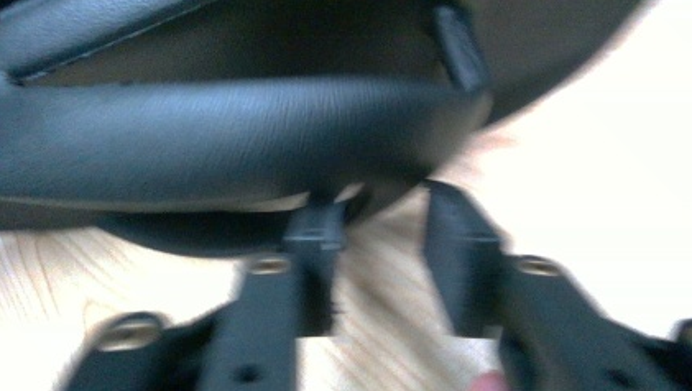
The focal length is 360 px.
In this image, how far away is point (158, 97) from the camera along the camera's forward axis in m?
0.065

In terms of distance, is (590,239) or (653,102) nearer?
(590,239)

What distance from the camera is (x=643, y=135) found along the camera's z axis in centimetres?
16.3

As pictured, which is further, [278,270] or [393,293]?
[393,293]

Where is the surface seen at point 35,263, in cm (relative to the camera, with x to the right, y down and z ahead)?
(-14.6, 3.2, 16.7)

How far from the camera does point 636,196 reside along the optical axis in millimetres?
145

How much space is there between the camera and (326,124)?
0.067m

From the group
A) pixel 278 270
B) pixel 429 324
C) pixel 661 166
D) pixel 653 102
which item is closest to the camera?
pixel 278 270

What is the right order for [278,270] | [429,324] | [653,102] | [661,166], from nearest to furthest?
[278,270] → [429,324] → [661,166] → [653,102]

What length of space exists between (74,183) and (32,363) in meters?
0.118

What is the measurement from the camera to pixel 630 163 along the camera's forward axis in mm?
155

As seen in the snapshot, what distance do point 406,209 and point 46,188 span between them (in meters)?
0.121

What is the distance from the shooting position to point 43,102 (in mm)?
66

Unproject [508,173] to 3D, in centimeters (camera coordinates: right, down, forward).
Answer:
(7.3, -1.0, 16.1)

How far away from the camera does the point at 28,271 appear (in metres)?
0.165

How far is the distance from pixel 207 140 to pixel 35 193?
1.49 inches

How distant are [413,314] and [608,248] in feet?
0.256

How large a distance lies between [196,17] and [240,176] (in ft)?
0.105

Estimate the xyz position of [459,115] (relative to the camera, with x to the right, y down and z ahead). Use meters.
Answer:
(0.025, -0.017, 0.078)

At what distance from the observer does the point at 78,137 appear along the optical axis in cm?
6.5

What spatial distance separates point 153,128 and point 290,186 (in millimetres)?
28

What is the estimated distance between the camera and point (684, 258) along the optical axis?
12.7 centimetres

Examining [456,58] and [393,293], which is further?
[393,293]
